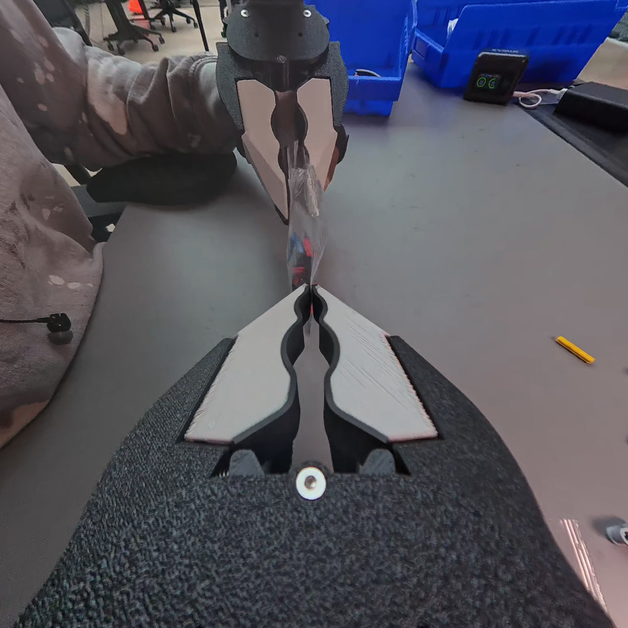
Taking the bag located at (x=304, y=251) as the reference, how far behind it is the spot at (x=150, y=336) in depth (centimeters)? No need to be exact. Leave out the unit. 6
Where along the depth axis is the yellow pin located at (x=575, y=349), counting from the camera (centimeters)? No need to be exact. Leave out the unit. 19
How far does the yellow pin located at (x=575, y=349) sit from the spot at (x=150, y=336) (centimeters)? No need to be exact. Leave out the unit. 31
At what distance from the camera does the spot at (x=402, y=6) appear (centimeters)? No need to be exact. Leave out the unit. 49
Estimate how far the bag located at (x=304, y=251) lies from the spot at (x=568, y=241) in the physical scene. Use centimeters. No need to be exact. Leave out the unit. 28
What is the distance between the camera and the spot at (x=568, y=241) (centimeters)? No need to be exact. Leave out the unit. 26
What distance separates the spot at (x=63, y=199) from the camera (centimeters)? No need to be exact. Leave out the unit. 22
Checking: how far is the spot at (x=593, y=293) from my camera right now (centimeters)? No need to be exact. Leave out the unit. 22
